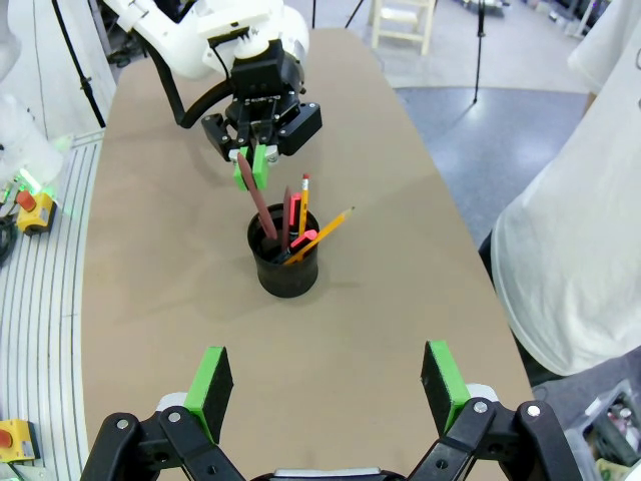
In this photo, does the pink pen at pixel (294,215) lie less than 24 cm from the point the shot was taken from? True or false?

false

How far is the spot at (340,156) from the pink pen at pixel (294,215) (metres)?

0.219 m

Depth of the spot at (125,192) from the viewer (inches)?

21.9 in

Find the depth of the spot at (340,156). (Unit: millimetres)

602 mm

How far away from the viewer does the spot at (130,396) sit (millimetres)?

402 mm

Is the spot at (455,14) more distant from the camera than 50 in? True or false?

true

